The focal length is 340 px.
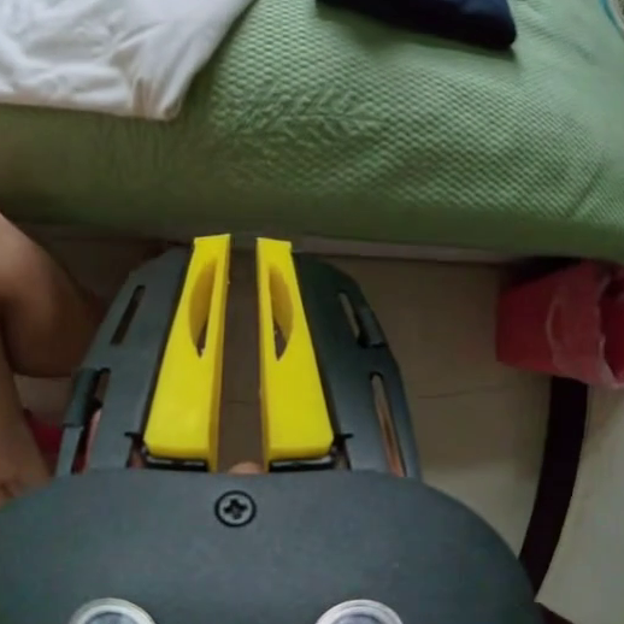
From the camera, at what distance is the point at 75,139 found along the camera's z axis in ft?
0.634

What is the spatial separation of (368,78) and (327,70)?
3.5 cm

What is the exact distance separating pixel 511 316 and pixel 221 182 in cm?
76.9

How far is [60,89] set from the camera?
0.167 m

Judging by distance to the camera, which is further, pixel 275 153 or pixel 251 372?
pixel 251 372

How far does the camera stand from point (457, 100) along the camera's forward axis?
24.3 cm

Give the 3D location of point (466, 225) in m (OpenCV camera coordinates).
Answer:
(0.147, -0.074, 0.295)

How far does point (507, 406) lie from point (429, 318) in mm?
345

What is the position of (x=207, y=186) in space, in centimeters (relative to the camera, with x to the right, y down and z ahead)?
(-7.9, -9.6, 23.7)

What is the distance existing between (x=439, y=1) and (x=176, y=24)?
9.27 inches

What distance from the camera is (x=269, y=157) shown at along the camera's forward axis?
228mm

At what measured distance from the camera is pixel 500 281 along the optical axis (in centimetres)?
82.5

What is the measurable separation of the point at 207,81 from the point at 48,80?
0.133m

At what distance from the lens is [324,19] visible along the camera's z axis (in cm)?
20.9

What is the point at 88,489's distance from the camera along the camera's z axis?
0.045 metres

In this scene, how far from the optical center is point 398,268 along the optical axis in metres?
0.757

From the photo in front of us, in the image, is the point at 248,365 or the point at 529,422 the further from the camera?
the point at 529,422

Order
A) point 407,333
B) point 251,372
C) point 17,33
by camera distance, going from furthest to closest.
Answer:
1. point 407,333
2. point 251,372
3. point 17,33

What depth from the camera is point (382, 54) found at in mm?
226

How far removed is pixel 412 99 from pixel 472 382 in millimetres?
723

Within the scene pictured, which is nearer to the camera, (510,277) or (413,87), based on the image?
(413,87)

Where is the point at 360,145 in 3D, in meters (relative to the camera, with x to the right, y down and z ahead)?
(0.041, -0.125, 0.236)

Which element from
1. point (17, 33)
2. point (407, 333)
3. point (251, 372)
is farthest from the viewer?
point (407, 333)
